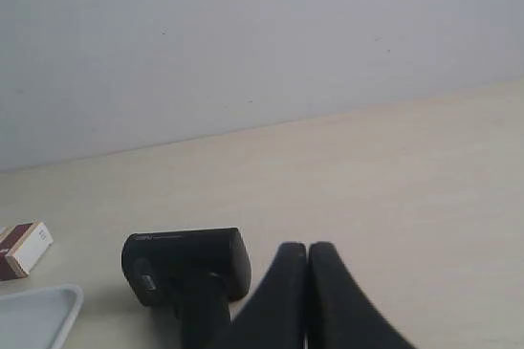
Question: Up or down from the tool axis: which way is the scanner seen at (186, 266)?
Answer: Down

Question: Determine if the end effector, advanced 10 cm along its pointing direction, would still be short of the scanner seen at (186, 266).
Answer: Yes

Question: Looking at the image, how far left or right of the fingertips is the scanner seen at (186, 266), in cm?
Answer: Left: 9.0 cm

